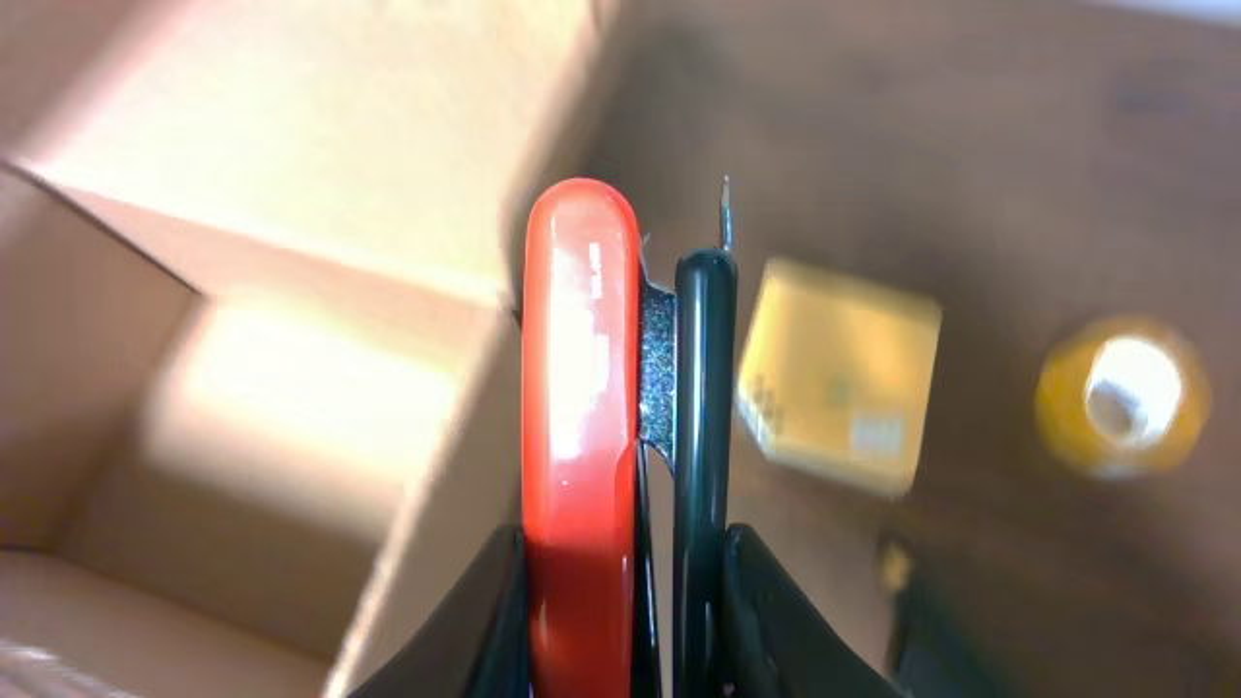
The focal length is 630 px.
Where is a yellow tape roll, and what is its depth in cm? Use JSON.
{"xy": [1121, 396], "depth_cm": 27.0}
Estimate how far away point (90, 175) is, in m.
0.23
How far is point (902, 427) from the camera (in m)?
0.27
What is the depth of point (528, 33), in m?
0.25
